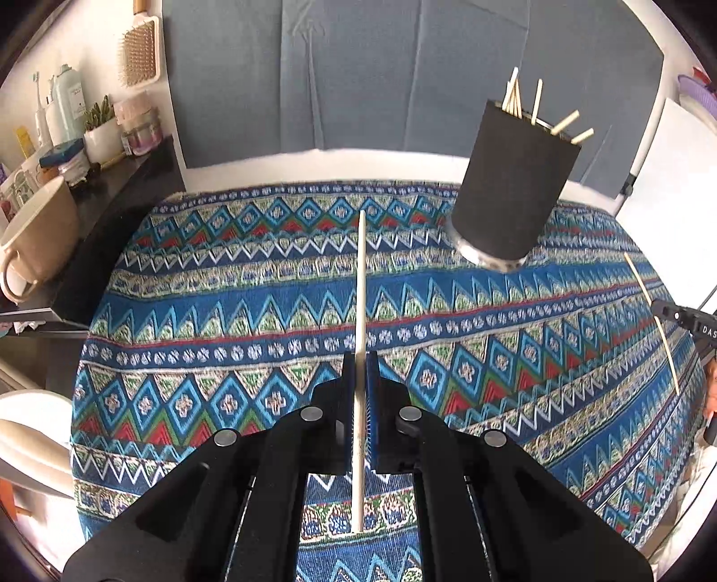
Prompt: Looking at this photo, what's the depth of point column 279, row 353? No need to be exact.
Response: around 0.20 m

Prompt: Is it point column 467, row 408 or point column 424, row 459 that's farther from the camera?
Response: point column 467, row 408

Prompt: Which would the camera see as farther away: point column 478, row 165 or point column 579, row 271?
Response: point column 579, row 271

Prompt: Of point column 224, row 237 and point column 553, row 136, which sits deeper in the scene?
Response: point column 224, row 237

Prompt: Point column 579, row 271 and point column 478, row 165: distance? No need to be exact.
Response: around 0.23 m

